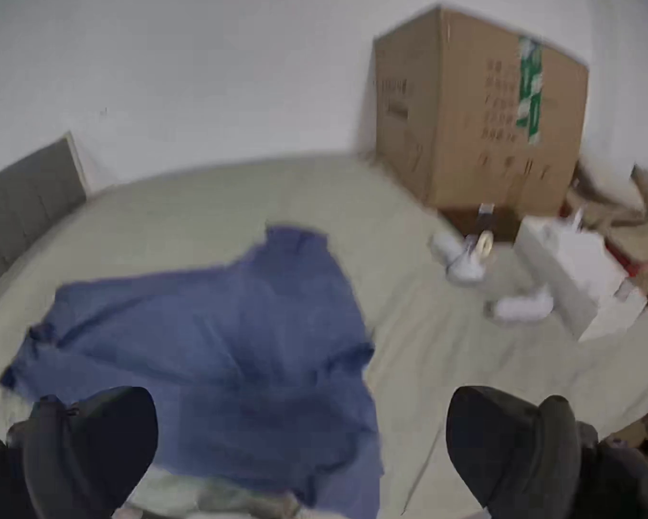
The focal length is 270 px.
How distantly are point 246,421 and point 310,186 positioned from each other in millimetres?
688

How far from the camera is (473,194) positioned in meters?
0.650

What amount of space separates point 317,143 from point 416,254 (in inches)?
32.25

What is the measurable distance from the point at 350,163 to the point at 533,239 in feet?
2.318

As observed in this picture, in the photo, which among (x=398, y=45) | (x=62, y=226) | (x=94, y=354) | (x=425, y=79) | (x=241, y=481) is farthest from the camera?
(x=62, y=226)

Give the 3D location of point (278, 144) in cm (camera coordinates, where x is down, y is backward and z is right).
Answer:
(-51.0, -111.7, -19.3)

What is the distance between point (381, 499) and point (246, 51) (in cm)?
132.1

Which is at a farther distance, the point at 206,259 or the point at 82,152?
the point at 82,152

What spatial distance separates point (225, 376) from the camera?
1.013ft

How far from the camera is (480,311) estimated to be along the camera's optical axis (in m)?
0.396

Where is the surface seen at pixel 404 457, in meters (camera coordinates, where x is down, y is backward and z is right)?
(0.210, -0.233, 0.091)

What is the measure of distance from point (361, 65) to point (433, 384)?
115.0 centimetres

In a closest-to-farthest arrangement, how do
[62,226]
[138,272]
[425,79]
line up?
[138,272] → [425,79] → [62,226]

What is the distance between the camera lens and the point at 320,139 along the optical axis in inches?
44.16

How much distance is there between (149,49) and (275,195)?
93.7 cm

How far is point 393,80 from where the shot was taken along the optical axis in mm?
779

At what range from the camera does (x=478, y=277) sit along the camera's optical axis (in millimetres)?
431

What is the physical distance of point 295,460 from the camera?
0.221 metres

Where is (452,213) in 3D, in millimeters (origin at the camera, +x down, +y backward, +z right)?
(-120, -658, 339)

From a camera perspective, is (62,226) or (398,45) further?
(62,226)

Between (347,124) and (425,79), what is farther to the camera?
(347,124)

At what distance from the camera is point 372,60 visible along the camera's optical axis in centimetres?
92.7

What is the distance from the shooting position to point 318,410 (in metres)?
0.273
